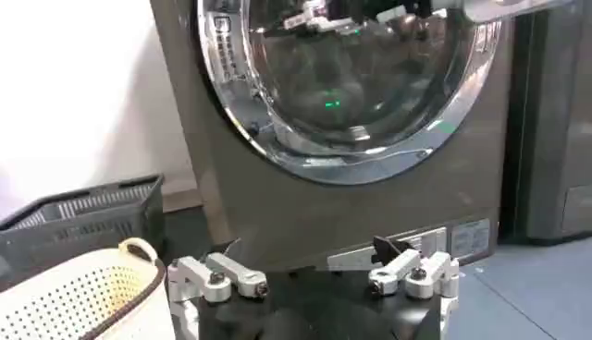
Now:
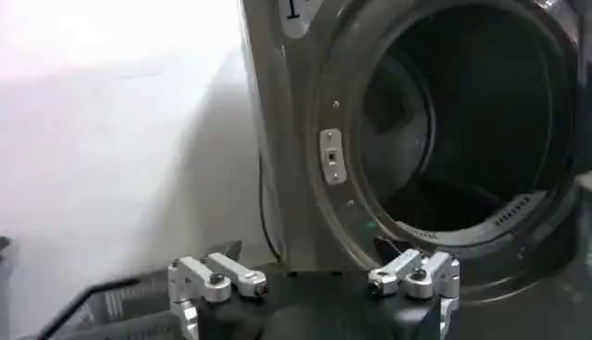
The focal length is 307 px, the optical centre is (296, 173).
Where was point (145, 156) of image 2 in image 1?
[92, 77]
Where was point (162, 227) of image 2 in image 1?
[115, 148]
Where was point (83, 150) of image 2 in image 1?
[24, 67]
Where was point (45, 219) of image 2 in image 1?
out of view
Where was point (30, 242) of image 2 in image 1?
out of view
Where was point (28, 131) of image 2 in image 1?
out of view
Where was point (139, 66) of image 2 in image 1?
out of view
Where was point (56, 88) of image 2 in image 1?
out of view
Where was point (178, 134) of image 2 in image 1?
[124, 55]
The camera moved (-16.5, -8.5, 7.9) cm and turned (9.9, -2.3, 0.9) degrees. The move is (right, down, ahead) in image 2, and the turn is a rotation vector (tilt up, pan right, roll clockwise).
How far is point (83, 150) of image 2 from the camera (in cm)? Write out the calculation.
In image 1: (24, 67)
Lens distortion: small
With the camera's turn undone = (24, 67) rotated by (-9.9, 2.3, -0.9) degrees = (54, 130)
Shift in x = 54 - 83 = -29 px
Pixels from centre = 54 - 296 = -242 px
Depth = (focal length * move right - pixels from centre * move ahead) / shift = (307 * (-16.5) - (-242) * 7.9) / (-29) = (-5065.5 - (-1911.8)) / (-29) = -3153.7 / (-29) = 108.7 cm
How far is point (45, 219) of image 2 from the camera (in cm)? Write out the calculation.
In image 1: out of view, so can't triangulate
Depth by eye ≈ 107.0 cm
